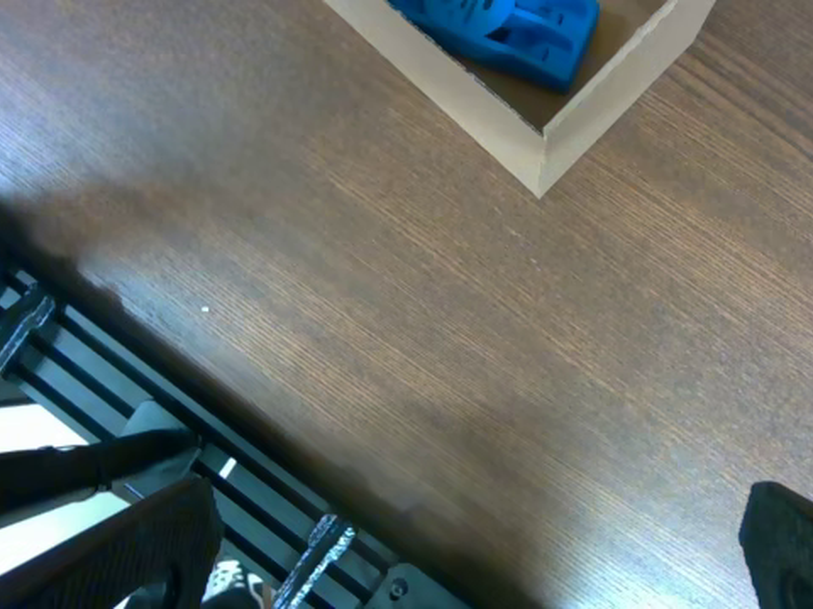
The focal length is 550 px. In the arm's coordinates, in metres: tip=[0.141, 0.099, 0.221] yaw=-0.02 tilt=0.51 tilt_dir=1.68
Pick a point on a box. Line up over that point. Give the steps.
Box: pixel (508, 119)
Where the gripper would land: (510, 390)
Error right in the image ≈ 0.000 m
Error up in the image ≈ 0.132 m
Image right, in the arm's axes = (cos(yaw), sin(yaw)) = (cos(-0.02), sin(-0.02)) = (1.000, -0.020)
Image up, in the arm's axes = (-sin(yaw), cos(yaw)) = (0.020, 1.000)
Move = error right × image right + error up × image up = 0.000 × (1.000, -0.020) + 0.132 × (0.020, 1.000) = (0.003, 0.132) m
New position = tip + move = (0.141, 0.099) + (0.003, 0.132) = (0.144, 0.231) m
Length of the move = √(0.003² + 0.132²) = 0.132 m
Lined up before moving (within 0.02 m)? 0.132 ≥ 0.02, so no
